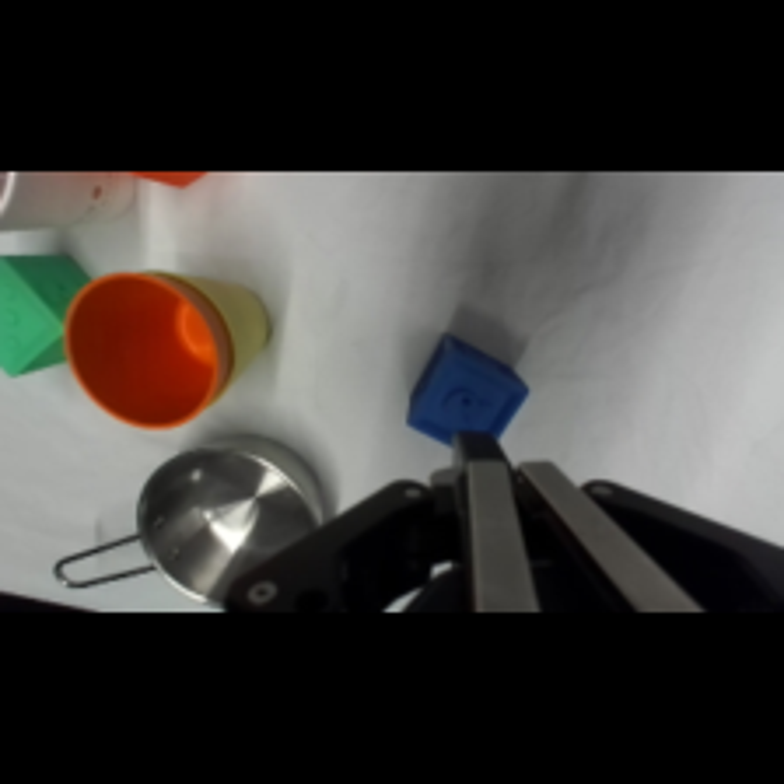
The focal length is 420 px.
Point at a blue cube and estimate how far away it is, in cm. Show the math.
Position in the image: (460, 390)
Edge pixels: (425, 377), (505, 422)
Size in pixels = √((505 - 425)² + (422 - 377)²) = 92 px
True size ≈ 5.6 cm
Distance = focal length × true size / size in pixels = 420 × 5.6 / 92 = 25.6 cm
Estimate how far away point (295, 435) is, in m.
0.328
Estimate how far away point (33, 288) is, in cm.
26.2
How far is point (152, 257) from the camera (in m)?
0.296
